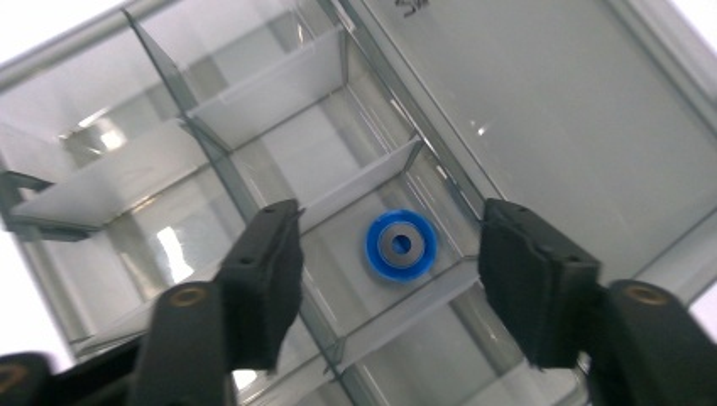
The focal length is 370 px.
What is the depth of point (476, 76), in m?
0.163
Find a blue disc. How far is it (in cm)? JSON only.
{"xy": [401, 246], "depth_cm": 15.2}
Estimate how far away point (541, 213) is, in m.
0.156
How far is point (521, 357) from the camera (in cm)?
15.1
